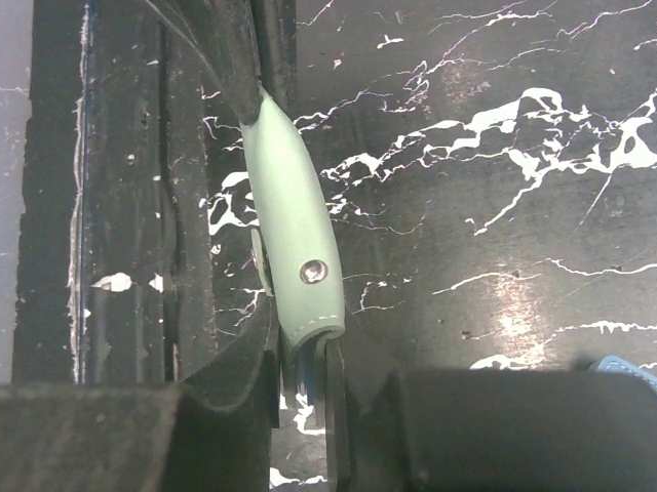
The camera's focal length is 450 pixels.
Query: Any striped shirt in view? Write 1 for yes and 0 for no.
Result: 0
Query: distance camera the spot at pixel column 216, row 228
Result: 0.28 meters
